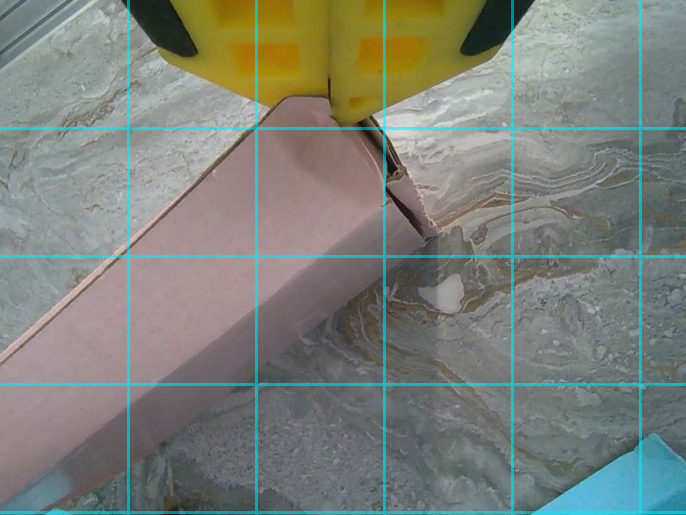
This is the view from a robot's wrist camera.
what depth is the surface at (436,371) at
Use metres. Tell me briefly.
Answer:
About 0.206 metres.
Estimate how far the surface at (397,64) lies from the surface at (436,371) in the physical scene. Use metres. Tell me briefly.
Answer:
Around 0.166 metres.
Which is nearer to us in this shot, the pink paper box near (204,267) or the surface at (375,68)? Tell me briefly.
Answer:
The surface at (375,68), it seems.
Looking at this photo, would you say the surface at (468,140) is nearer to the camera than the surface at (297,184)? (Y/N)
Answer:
N
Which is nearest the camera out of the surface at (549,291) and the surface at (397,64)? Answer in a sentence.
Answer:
I'd say the surface at (397,64).
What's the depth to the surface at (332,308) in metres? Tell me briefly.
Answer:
Roughly 0.200 metres from the viewpoint.
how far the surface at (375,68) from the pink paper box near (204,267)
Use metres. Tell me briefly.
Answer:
0.059 metres
